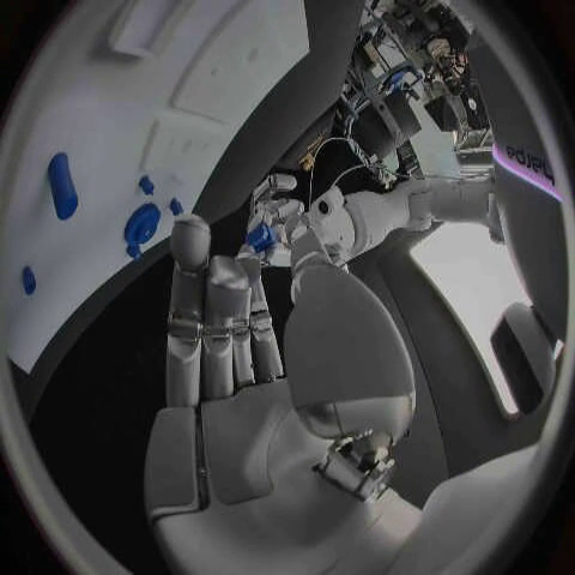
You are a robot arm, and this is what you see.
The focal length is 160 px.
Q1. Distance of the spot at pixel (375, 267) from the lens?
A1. Somewhere near 2183 millimetres.

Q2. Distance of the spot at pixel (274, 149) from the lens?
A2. Somewhere near 458 millimetres.

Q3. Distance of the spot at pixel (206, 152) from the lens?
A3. Somewhere near 201 millimetres.

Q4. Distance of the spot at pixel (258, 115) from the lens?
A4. Somewhere near 233 millimetres.

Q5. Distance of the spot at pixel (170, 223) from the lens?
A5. Somewhere near 266 millimetres.

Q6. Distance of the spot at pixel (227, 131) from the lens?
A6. Somewhere near 200 millimetres.

